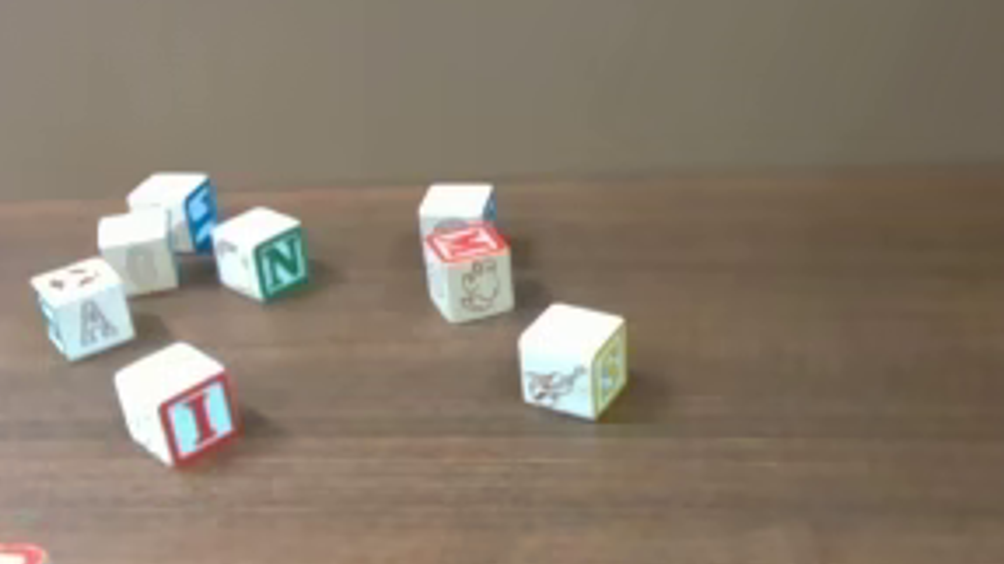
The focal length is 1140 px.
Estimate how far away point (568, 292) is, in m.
0.513
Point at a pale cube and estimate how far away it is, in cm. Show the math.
Location: (578, 338)
Edge pixels: (571, 306), (571, 415)
Size in pixels = 415 - 306 = 109 px
Real size ≈ 4.1 cm
Distance = focal length × real size / size in pixels = 1140 × 4.1 / 109 = 42.9 cm
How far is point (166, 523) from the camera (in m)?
0.388
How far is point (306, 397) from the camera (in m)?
0.450
